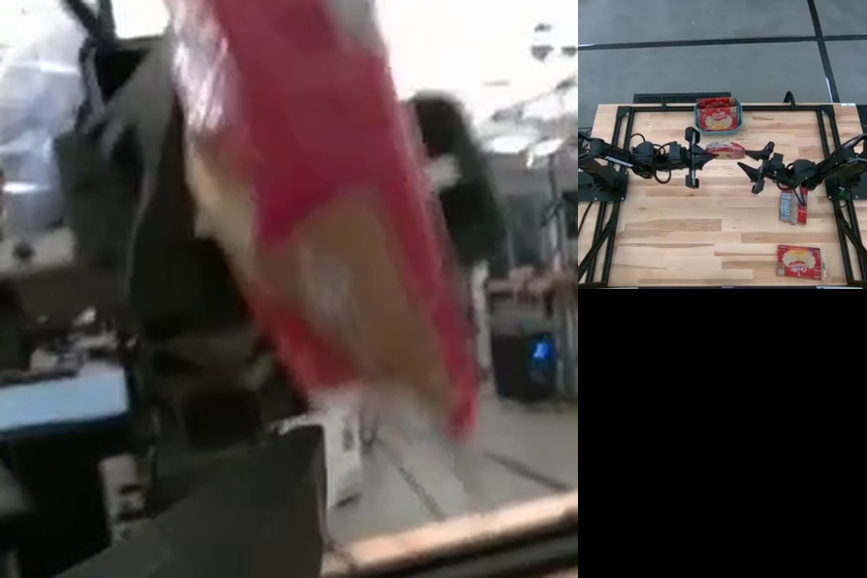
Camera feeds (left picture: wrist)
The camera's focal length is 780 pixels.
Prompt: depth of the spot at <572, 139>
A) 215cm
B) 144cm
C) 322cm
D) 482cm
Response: D

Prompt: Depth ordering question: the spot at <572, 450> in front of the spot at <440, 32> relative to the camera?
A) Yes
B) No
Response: A

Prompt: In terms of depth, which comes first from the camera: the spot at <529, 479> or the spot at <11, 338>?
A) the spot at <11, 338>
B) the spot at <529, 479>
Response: A

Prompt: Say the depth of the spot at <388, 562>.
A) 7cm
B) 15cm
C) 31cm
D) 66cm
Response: D

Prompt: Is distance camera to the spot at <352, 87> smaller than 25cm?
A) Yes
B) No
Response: A

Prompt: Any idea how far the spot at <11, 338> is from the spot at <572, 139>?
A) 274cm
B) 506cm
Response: B

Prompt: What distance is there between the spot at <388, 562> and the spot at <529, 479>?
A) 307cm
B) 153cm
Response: A

